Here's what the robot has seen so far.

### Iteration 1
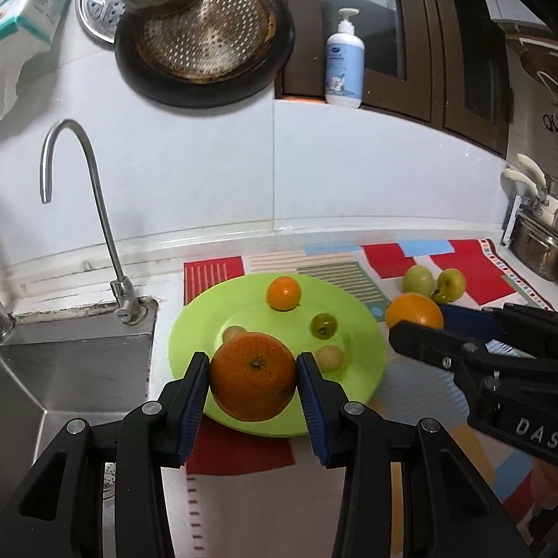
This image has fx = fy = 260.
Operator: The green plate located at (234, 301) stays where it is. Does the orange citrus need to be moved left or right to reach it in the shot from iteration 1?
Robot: left
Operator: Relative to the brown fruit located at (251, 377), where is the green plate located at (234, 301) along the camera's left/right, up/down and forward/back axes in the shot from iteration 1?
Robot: left by 21 mm, then up by 23 mm, then forward by 213 mm

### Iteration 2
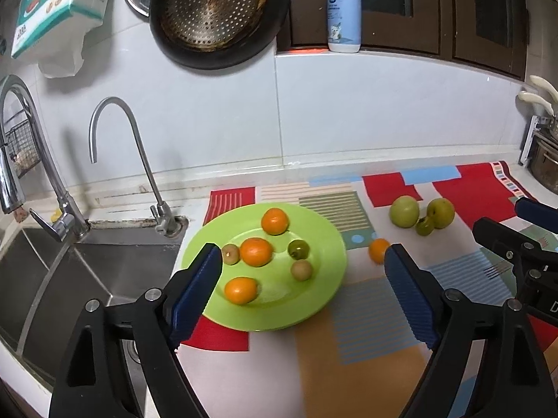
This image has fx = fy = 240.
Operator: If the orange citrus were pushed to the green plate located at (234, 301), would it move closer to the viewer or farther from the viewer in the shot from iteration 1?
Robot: farther
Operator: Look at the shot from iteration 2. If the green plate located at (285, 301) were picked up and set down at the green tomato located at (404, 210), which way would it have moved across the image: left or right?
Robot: right
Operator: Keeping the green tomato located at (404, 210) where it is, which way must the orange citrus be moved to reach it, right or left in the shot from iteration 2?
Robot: right
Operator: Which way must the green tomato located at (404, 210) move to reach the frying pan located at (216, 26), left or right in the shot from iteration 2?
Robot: left
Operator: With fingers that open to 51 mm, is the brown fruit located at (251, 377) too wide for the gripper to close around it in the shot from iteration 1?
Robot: no
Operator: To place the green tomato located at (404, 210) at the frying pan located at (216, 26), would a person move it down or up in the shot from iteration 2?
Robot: up
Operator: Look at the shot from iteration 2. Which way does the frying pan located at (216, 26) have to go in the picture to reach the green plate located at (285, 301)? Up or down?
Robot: down
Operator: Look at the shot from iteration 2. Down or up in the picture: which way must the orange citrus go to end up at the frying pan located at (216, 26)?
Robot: up
